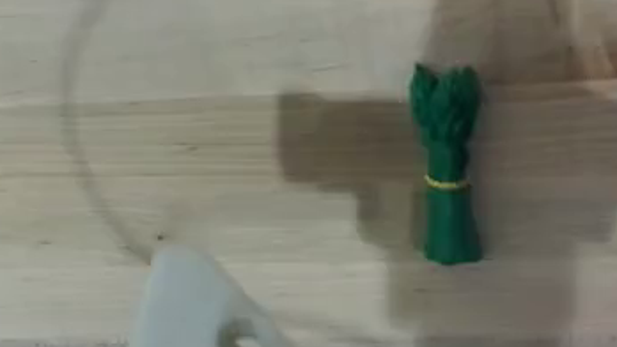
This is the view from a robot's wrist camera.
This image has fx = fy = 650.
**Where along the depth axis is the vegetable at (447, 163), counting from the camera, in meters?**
That's 0.299 meters.

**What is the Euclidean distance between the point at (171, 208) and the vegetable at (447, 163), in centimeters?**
roughly 14.8 centimeters

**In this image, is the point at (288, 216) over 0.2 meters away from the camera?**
Yes

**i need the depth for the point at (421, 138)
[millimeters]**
313 millimeters.

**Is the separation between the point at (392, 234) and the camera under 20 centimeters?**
No

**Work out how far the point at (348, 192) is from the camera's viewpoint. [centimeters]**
33.4 centimeters or so.

